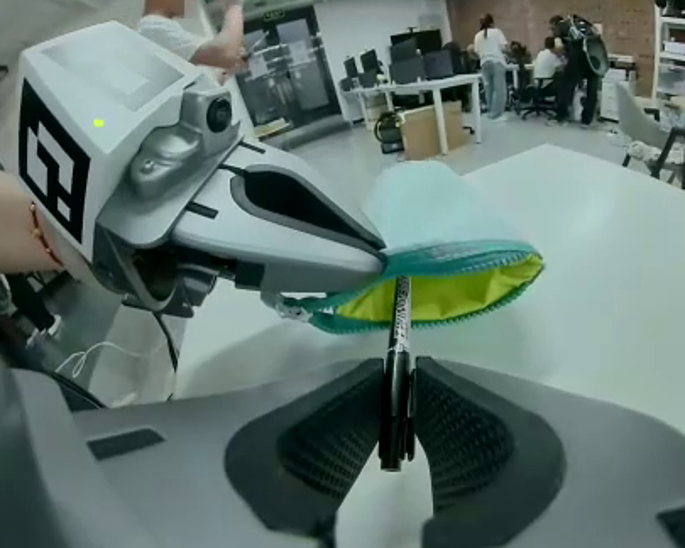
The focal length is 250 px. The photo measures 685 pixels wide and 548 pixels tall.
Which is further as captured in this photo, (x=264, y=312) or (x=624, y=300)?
(x=264, y=312)

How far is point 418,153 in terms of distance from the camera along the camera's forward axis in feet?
7.769

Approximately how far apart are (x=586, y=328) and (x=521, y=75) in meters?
4.503

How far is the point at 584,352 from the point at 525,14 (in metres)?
5.561

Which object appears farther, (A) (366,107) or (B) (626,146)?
(A) (366,107)

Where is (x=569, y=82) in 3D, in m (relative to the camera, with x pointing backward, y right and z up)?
(-1.794, 2.687, 2.317)

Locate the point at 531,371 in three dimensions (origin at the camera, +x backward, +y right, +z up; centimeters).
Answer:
(-13.0, 11.4, -6.6)

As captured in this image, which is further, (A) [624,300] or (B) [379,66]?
(B) [379,66]

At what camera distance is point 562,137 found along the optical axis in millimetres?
1906

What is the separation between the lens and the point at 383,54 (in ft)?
13.323

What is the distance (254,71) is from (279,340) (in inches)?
226.97

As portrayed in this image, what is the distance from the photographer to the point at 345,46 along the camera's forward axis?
3939 mm

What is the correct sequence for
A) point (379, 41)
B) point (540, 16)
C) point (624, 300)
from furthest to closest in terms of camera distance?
point (379, 41)
point (540, 16)
point (624, 300)

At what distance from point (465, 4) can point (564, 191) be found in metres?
6.396

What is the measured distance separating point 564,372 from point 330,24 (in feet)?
19.696

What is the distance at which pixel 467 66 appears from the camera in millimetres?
2022

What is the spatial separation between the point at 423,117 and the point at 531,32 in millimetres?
3328

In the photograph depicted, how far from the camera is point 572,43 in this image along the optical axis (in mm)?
1421

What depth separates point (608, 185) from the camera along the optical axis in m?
0.207

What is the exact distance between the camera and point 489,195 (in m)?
0.274

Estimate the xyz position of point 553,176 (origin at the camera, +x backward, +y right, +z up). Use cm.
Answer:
(-25.8, 28.6, 12.8)

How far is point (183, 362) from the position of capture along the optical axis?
0.246 meters

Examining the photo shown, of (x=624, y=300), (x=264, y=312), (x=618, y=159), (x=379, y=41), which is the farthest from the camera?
(x=379, y=41)
